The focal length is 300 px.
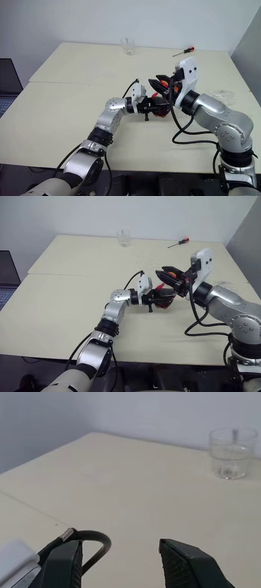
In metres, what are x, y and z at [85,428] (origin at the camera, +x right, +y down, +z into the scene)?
(-0.140, -0.185, 0.910)

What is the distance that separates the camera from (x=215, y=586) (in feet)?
0.226

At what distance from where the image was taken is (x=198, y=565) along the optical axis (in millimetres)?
77

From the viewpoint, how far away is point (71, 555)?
78 mm

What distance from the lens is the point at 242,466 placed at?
582 mm

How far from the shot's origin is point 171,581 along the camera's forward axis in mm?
90

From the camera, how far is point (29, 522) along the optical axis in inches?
20.72

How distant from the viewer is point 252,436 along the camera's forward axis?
58.5 cm

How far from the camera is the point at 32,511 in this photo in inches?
22.00

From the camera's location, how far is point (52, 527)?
1.649 feet
